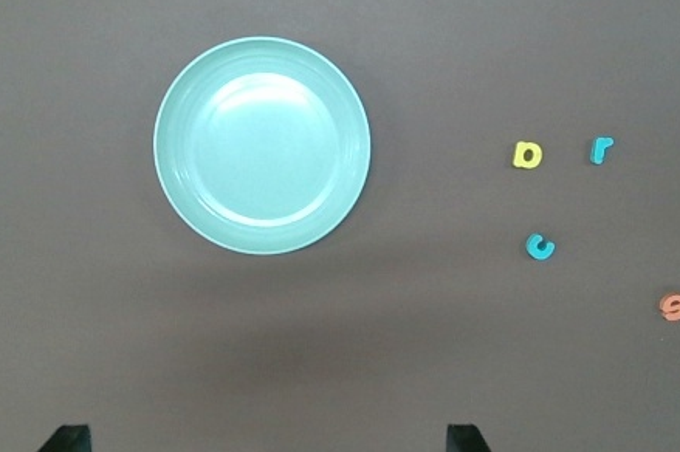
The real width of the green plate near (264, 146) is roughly 197 millimetres.
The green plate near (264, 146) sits 567 millimetres from the camera.
